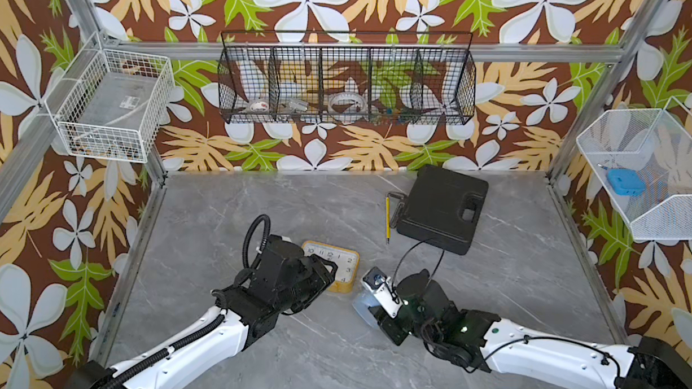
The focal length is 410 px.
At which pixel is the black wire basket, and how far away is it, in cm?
(322, 77), 98.2 cm
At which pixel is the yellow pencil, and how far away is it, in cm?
(388, 205), 115.2 cm
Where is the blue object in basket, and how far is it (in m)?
(623, 181), 0.849 m
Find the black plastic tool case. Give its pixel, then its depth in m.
(441, 208), 1.069 m
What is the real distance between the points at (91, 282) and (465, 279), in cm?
87.3
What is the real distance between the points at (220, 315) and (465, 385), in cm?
55.8
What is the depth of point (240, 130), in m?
1.151
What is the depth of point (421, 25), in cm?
91.7
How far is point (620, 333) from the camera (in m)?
0.976
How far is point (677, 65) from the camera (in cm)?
82.0
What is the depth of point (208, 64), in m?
0.982
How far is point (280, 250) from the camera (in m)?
0.657
